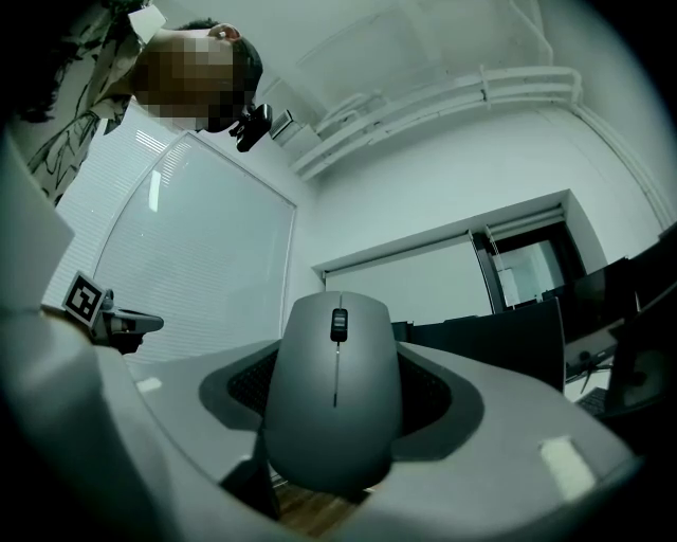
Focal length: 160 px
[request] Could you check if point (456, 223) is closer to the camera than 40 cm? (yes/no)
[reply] No
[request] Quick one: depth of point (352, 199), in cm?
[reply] Approximately 146.7 cm
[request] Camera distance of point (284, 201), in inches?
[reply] Approximately 55.8 in
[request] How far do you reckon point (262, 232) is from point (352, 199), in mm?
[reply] Approximately 875 mm
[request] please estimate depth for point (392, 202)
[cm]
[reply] Approximately 118.3 cm
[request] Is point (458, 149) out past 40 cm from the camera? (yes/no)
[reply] Yes
